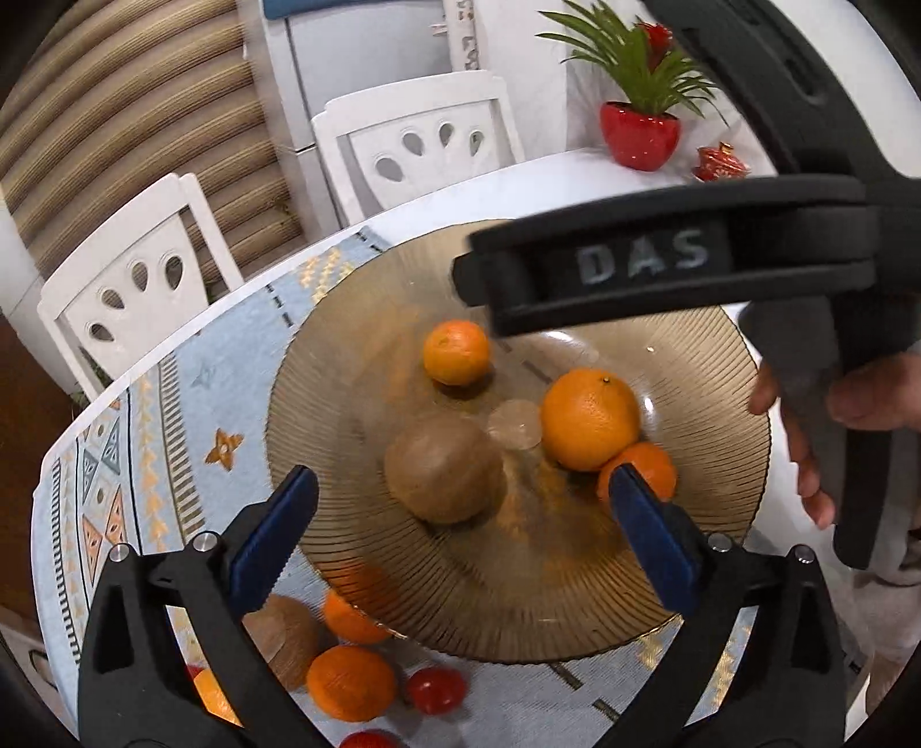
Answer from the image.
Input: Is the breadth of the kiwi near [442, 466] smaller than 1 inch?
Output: no
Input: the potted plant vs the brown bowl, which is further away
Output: the potted plant
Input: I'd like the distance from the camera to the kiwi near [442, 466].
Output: around 6.4 inches
